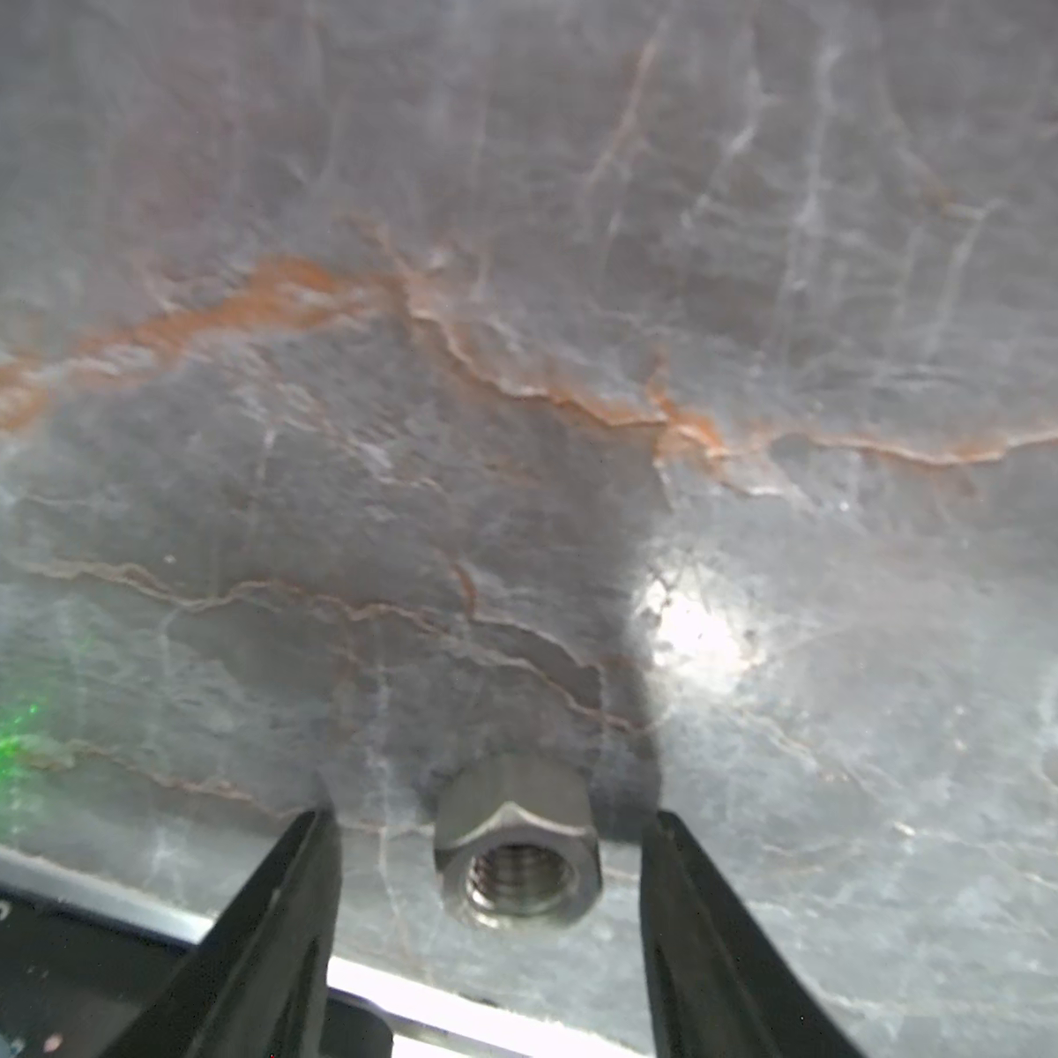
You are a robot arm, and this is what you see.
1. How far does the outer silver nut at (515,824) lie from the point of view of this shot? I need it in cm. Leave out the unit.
8.4
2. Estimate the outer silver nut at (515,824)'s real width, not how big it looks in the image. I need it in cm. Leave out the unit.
2.4
